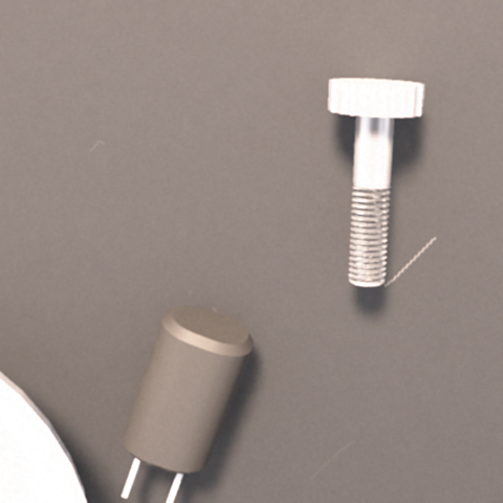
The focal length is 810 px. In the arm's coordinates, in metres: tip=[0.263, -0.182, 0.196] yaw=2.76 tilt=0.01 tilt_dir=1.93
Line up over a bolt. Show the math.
Bolt: pixel (372, 162)
Where the gripper would land: (383, 223)
Error right in the picture ~ -0.003 m
Error up in the picture ~ 0.016 m
Picture right, in the arm's axes = (cos(yaw), sin(yaw)) = (cos(2.76), sin(2.76)) = (-0.928, 0.372)
Picture up, in the arm's axes = (-sin(yaw), cos(yaw)) = (-0.372, -0.928)
Move = error right * picture right + error up * picture up = -0.003 * (-0.928, 0.372) + 0.016 * (-0.372, -0.928) = (-0.003, -0.016) m
New position = tip + move = (0.263, -0.182) + (-0.003, -0.016) = (0.260, -0.198) m
Distance to move = sqrt((-0.003)**2 + (-0.016)**2) = 0.016 m
Lined up before the move (within 0.02 m)? 0.016 < 0.02, so yes
